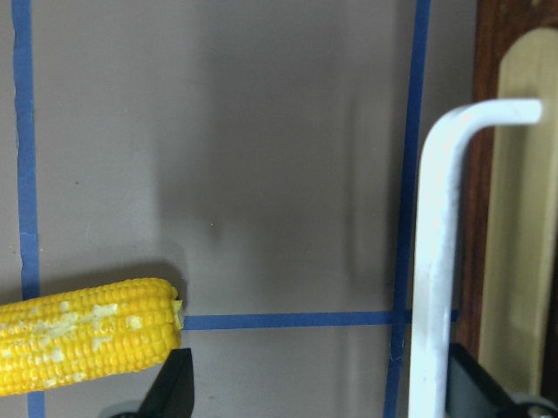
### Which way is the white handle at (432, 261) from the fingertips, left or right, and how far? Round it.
Best guess: 4 cm right.

